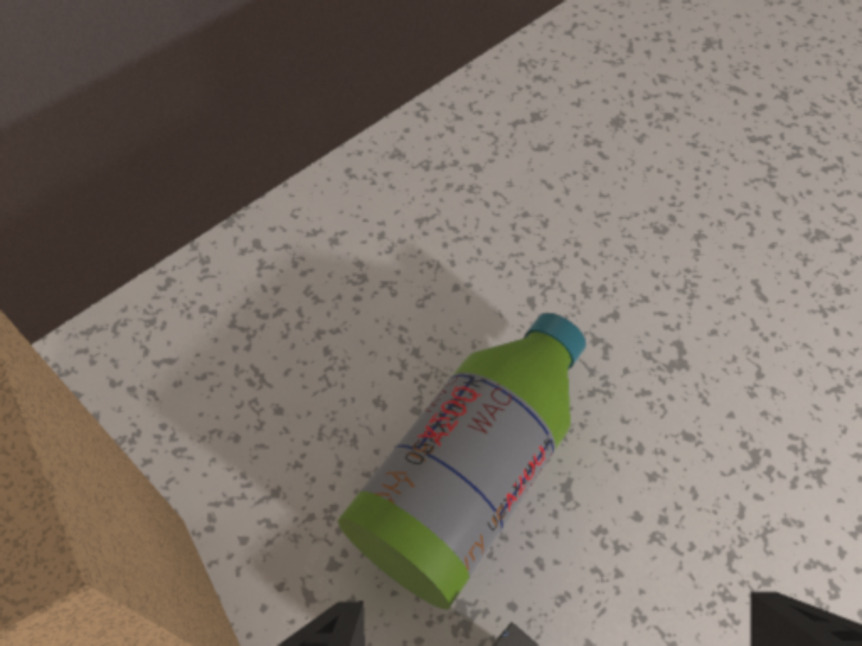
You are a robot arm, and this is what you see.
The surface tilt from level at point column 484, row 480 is 28°.
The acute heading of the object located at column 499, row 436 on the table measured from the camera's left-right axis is 54°.
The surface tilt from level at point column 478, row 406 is 12°.
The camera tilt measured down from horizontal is 59°.
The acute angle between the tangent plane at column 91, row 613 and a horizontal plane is 90°.
